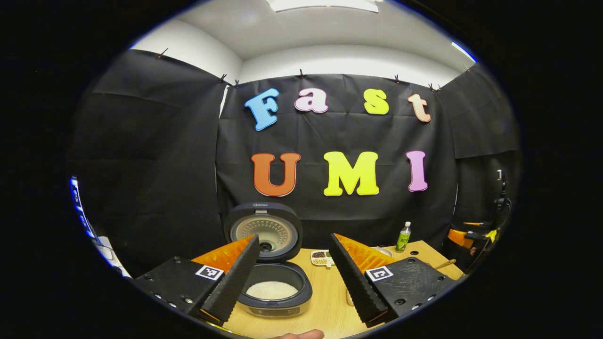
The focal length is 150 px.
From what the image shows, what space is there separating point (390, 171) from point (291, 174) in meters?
0.61

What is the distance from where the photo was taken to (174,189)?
610mm

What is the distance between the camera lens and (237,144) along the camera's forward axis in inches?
36.59

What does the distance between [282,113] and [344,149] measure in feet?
1.59

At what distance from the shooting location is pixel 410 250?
563mm

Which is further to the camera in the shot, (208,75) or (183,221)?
(208,75)

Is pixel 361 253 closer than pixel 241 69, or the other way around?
pixel 361 253

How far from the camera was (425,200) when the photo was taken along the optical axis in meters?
0.74

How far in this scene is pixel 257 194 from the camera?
0.90 m

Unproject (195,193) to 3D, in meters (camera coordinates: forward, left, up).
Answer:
(0.745, 0.651, -0.148)

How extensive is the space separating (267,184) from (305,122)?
0.51m

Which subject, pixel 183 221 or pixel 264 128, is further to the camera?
pixel 264 128

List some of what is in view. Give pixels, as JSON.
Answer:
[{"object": "rice cooker", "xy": [276, 294]}]

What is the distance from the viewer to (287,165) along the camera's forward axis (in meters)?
0.90

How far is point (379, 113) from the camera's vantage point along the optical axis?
2.721ft

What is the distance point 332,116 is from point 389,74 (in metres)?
0.79

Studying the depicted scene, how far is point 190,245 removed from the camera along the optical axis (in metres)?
0.64

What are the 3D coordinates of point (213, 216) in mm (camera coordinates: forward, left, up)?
(842, 597, -339)
